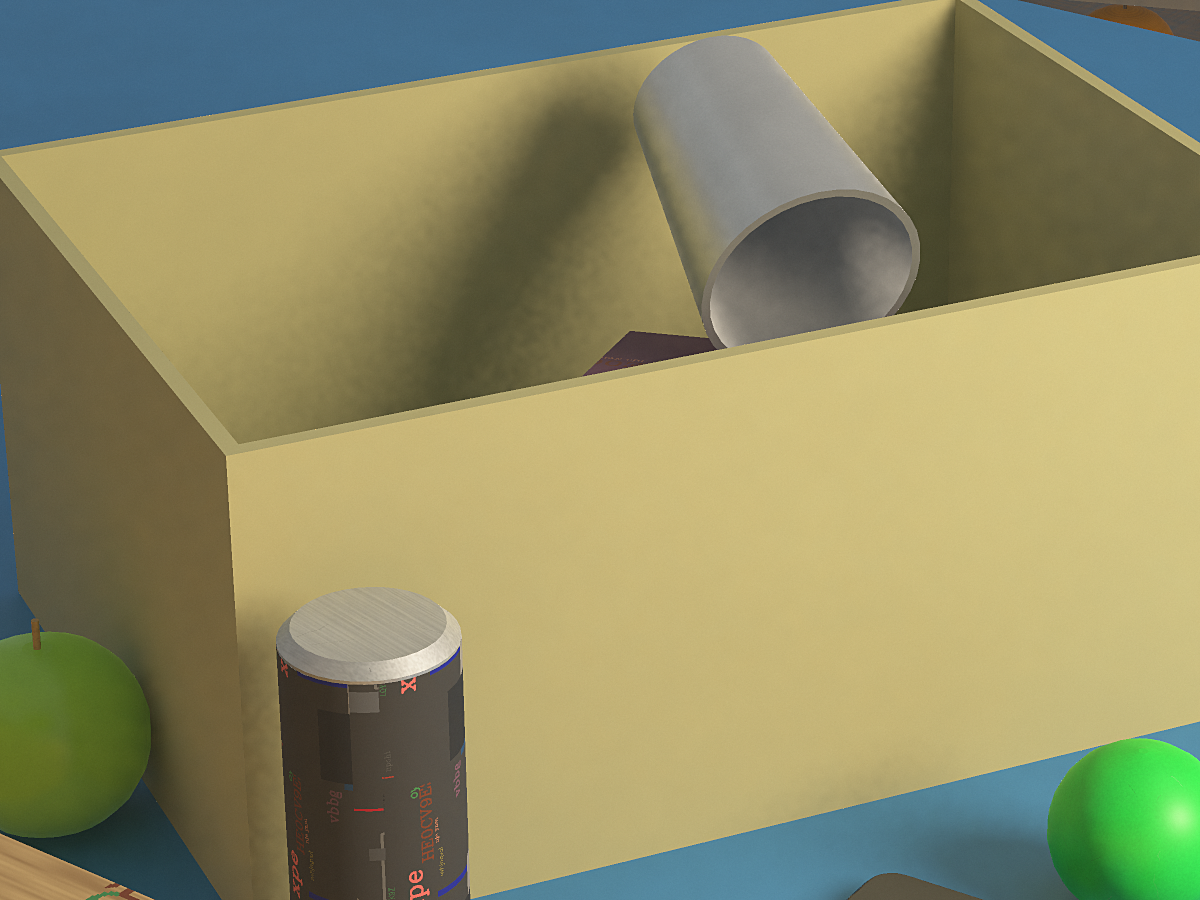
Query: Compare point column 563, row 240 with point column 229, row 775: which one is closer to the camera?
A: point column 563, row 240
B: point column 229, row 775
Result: B: point column 229, row 775
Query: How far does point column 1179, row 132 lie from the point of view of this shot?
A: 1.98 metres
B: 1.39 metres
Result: B: 1.39 metres
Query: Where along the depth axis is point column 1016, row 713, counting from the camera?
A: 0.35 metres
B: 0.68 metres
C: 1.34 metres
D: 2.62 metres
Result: C: 1.34 metres
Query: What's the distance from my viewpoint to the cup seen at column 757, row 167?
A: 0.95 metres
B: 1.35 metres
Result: B: 1.35 metres
